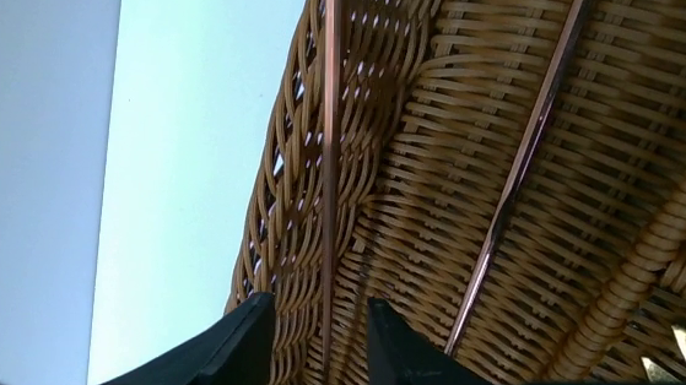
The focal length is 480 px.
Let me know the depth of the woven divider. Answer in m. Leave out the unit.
0.170
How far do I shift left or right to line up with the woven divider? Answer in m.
0.104 right
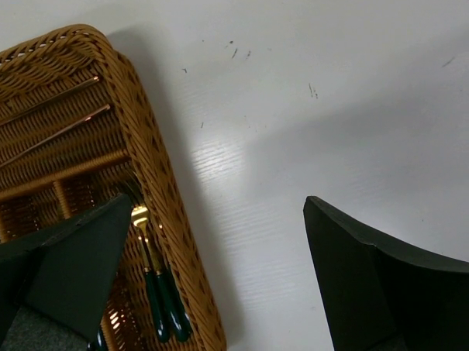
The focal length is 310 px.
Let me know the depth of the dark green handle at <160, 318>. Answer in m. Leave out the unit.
0.333
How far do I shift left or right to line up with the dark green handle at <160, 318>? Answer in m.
0.069 left
